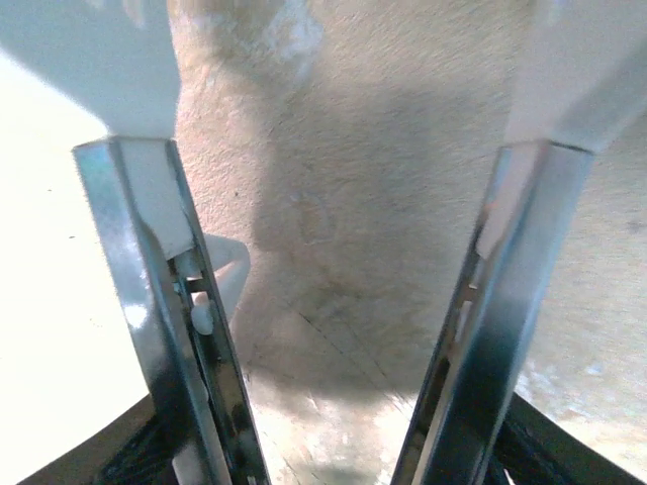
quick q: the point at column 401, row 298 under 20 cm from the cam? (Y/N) Y
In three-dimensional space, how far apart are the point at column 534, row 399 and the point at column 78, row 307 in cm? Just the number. 12.4
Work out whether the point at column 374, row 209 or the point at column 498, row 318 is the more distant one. point at column 374, row 209
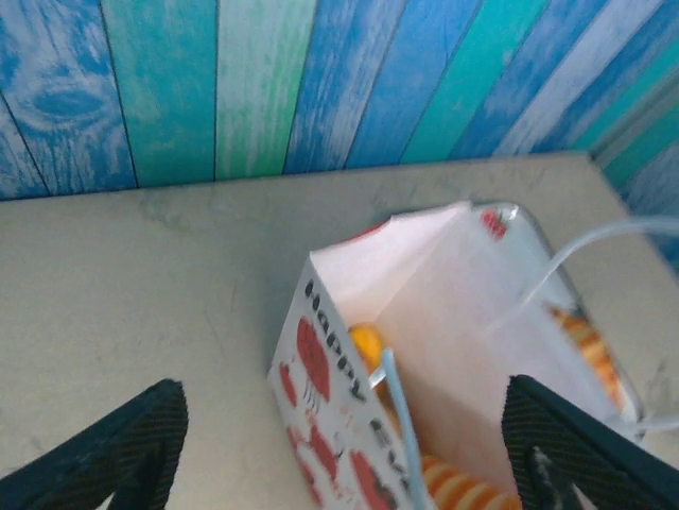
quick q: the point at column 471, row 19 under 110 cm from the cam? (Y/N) Y
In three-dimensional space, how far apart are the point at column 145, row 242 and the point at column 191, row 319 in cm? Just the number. 10.7
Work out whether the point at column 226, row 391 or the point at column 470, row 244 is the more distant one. point at column 226, row 391
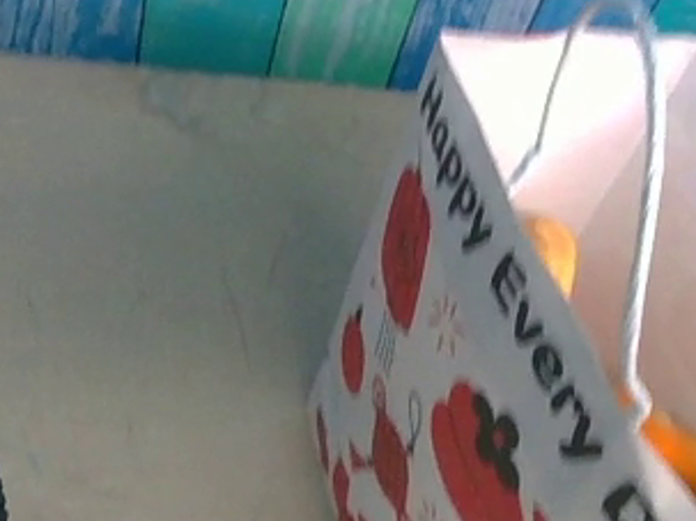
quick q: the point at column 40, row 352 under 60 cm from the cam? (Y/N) Y
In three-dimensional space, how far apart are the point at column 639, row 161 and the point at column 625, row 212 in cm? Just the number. 2.6
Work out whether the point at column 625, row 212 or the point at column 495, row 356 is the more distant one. point at column 625, row 212
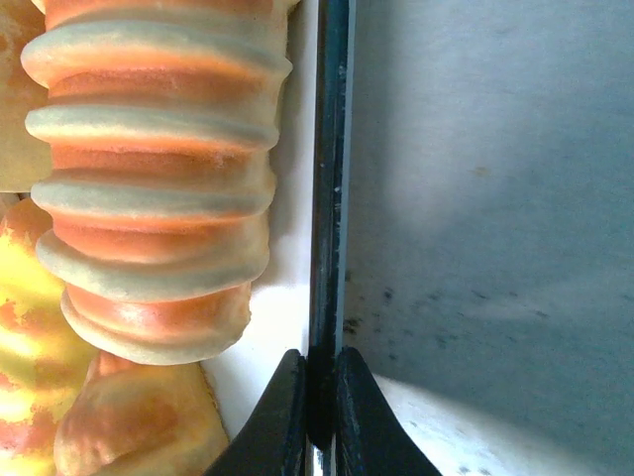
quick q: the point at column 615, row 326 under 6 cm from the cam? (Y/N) N
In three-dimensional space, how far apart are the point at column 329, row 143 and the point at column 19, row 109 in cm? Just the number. 12.4
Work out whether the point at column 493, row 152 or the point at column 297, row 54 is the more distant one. point at column 297, row 54
